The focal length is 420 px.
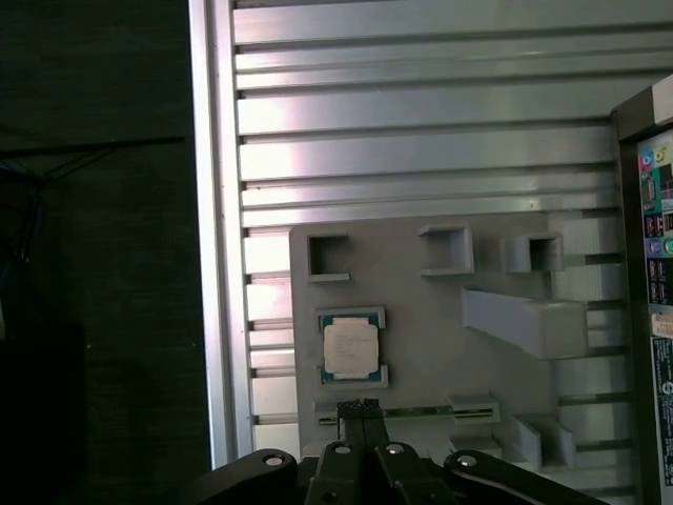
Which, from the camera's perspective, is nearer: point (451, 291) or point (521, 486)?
point (521, 486)

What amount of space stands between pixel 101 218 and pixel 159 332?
376 millimetres

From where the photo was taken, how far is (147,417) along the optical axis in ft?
3.897

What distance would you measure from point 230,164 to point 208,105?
5.4 centimetres

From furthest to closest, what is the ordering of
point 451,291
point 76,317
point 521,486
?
point 76,317, point 451,291, point 521,486

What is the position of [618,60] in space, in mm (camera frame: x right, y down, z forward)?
(248, -171, 359)

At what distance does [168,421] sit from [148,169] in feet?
2.393

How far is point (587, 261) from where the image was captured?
0.358m

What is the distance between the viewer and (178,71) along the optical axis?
4.008ft

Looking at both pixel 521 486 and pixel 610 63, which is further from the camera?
pixel 610 63

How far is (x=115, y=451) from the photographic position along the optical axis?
3.882 feet

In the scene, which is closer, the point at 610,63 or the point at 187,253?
the point at 610,63

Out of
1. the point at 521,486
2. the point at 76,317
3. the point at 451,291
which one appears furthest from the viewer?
the point at 76,317

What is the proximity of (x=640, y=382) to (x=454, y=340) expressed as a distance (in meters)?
0.153

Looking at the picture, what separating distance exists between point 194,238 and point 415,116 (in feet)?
3.205

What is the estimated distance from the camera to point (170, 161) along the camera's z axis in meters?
1.215

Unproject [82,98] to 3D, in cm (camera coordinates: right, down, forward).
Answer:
(-74.7, -47.0, 122.4)

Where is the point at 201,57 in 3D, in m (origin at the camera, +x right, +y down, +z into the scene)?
(-0.115, -0.173, 0.359)

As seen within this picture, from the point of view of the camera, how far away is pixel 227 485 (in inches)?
3.72

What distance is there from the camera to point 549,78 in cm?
36.0

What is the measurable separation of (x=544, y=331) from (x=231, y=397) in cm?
25.9

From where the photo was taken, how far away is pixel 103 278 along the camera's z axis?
1205 millimetres

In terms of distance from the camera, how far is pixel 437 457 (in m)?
0.343
